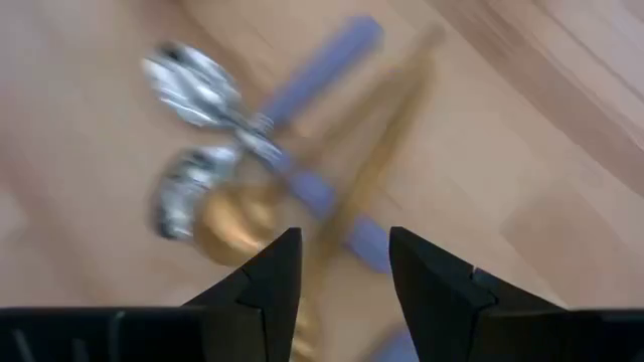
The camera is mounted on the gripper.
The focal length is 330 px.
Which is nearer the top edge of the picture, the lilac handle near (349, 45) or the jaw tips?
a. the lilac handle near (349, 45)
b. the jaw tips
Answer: a
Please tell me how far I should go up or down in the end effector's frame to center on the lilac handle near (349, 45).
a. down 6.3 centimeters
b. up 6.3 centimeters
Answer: b
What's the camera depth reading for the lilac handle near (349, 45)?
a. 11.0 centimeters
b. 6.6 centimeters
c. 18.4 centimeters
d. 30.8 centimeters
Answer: c
